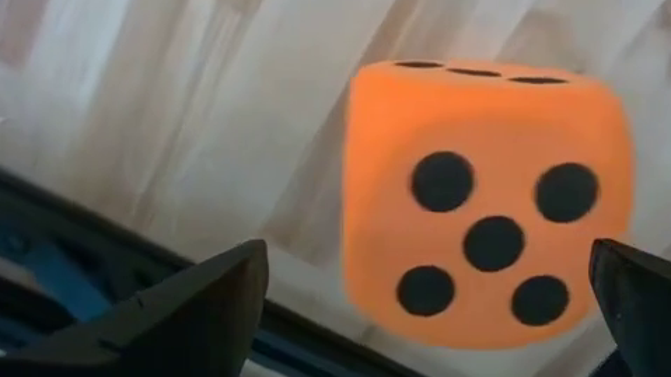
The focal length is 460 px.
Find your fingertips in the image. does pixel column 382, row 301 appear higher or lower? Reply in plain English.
In the image, pixel column 382, row 301 appears lower than the fingertips.
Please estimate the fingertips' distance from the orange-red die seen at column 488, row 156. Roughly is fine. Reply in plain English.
About 0.03m from the orange-red die.
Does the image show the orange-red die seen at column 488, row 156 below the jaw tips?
No.
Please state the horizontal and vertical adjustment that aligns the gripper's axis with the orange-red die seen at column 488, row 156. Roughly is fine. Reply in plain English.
You'd move 0.01m right and 0.02m up.
